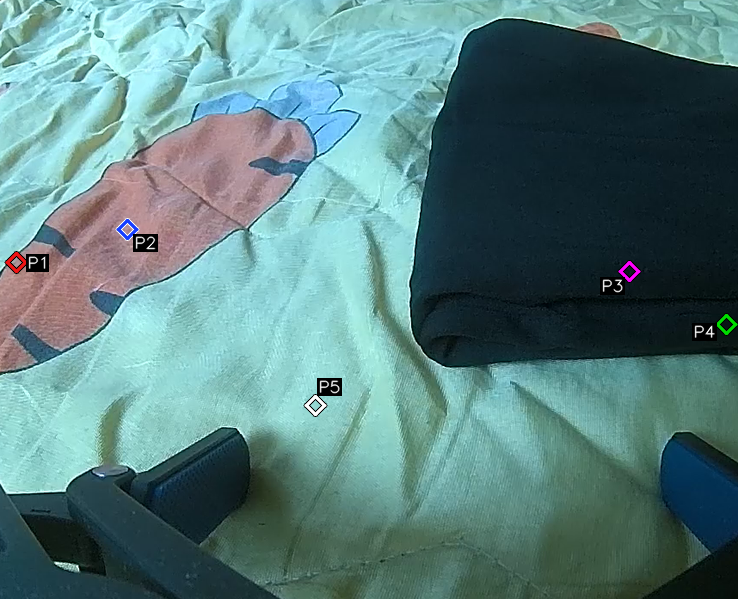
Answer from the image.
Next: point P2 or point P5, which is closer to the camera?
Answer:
Point P5
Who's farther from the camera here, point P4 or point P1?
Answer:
Point P1
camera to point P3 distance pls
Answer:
15.9 cm
